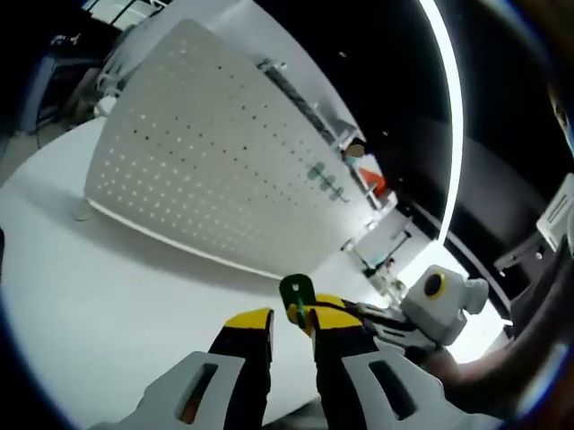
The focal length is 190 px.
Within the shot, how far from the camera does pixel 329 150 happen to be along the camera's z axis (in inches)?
15.13

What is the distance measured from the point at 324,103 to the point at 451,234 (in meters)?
4.17

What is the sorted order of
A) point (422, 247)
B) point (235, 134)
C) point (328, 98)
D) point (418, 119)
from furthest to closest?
point (422, 247) → point (328, 98) → point (418, 119) → point (235, 134)

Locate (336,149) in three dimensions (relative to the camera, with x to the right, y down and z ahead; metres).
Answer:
(0.689, -1.022, 2.596)

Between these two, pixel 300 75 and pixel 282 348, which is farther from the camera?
pixel 300 75

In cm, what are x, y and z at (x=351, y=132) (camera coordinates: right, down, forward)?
(97.5, -137.9, 268.8)

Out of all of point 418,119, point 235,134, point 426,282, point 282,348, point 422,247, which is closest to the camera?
point 426,282

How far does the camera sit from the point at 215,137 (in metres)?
0.28

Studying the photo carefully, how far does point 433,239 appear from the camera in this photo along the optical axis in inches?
172.97

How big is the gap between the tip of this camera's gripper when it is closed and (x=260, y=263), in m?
0.41

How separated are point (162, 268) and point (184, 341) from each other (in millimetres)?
145

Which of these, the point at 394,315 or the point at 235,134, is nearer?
the point at 394,315

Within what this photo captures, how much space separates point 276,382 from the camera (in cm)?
26.0

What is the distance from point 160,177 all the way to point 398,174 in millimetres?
4448

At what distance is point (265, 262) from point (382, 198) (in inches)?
188.99

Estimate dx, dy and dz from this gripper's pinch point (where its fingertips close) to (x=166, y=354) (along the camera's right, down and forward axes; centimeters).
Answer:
(-17.2, 14.1, 5.1)

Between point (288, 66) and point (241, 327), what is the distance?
9.987 feet

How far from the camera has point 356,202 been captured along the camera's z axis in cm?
53.4

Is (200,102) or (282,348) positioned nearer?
(200,102)

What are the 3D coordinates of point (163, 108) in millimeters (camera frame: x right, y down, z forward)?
(-193, -169, 208)

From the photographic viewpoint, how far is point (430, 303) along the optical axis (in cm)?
12.4

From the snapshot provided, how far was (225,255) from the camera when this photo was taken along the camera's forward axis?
1.466 ft

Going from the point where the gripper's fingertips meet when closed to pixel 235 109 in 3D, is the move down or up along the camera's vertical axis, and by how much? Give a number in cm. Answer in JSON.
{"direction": "up", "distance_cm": 22.7}

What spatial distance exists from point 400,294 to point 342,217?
360.6 cm

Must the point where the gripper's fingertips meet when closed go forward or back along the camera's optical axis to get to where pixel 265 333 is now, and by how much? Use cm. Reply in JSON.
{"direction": "back", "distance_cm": 4.2}

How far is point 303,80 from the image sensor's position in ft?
7.65

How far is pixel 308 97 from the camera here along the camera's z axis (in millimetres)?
2549
